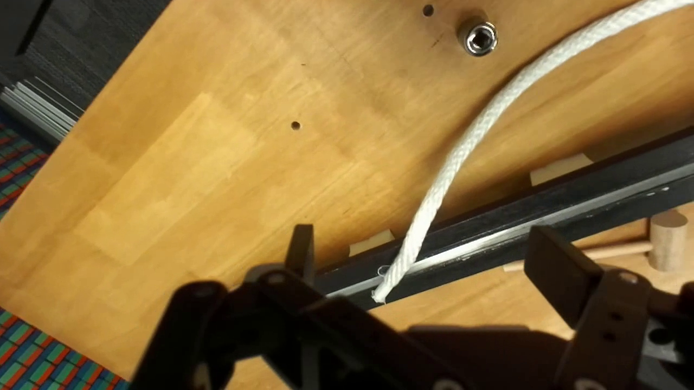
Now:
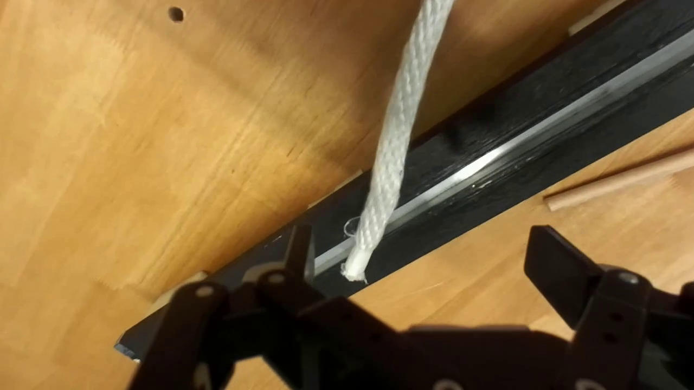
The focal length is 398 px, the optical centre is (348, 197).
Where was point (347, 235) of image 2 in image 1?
[378, 274]
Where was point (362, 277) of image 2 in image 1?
[383, 300]
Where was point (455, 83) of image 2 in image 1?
[457, 189]
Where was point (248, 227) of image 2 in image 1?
hidden
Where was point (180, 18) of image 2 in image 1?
[297, 128]
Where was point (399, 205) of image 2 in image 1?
[414, 262]
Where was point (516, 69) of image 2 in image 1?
[496, 188]
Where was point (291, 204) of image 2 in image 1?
[338, 242]
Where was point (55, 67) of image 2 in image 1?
[208, 141]
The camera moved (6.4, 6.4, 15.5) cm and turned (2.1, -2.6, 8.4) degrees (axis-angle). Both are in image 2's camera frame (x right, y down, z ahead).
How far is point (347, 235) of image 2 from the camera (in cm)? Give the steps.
Same point in image 1: (378, 274)
Lens distortion: small
Without the rotation = (378, 274) rotated by (-2.1, 2.6, -8.4) degrees = (409, 283)
Disparity in x = 409 − 347 = 62 px
Pixels from centre = 409 − 348 = 61 px
Depth = (focal length × move right − pixels from centre × move ahead) ÷ disparity = (398 × 6.4 − 61 × 15.5) ÷ 62 = (2547.2 − 945.5) ÷ 62 = 1601.7 ÷ 62 = 25.8 cm
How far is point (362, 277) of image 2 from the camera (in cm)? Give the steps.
Same point in image 1: (383, 300)
Lens distortion: small
Without the rotation = (383, 300) rotated by (-2.1, 2.6, -8.4) degrees = (418, 309)
Disparity in x = 418 − 362 = 56 px
Pixels from centre = 418 − 348 = 70 px
Depth = (focal length × move right − pixels from centre × move ahead) ÷ disparity = (398 × 6.4 − 70 × 15.5) ÷ 56 = (2547.2 − 1085) ÷ 56 = 1462.2 ÷ 56 = 26.1 cm
